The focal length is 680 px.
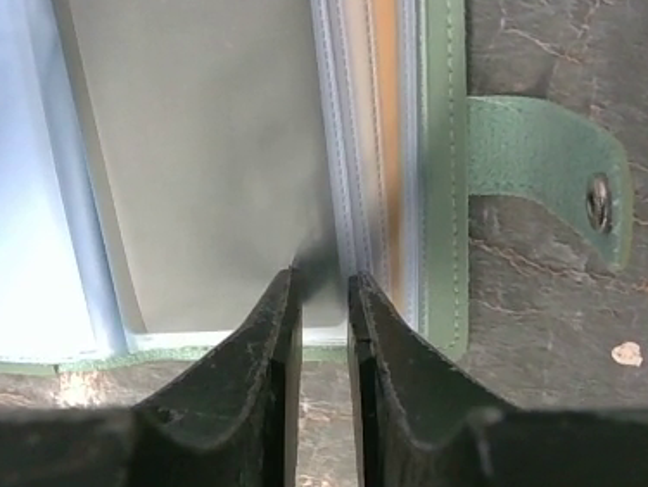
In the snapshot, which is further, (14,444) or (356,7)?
(356,7)

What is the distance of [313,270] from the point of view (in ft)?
0.50

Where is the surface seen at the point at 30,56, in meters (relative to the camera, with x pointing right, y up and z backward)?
(-0.063, 0.040, -0.144)

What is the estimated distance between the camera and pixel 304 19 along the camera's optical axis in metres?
0.14

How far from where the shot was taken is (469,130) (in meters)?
0.14

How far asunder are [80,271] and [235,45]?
0.214ft

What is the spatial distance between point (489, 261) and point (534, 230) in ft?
0.04

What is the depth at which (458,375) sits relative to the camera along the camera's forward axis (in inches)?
3.57

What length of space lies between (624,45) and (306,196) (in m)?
0.07

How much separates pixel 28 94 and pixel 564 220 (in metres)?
0.12

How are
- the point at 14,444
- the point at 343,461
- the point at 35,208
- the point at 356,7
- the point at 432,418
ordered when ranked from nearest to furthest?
the point at 14,444
the point at 432,418
the point at 356,7
the point at 35,208
the point at 343,461

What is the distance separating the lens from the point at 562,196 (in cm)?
14.2

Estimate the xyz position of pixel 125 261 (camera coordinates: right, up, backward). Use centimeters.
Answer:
(-4.6, -0.4, -15.8)

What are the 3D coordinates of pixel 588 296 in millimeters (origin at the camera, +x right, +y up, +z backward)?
(60, -12, -154)

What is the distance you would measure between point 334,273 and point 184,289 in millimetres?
36

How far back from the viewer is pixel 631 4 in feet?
0.43

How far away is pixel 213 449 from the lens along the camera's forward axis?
0.04 m

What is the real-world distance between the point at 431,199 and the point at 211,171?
0.05m

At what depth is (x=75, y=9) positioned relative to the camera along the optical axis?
0.14m

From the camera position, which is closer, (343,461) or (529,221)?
(529,221)

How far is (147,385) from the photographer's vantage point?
18.0 centimetres

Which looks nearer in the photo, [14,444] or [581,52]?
[14,444]

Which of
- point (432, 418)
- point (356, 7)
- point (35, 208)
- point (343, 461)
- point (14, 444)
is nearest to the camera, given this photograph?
point (14, 444)
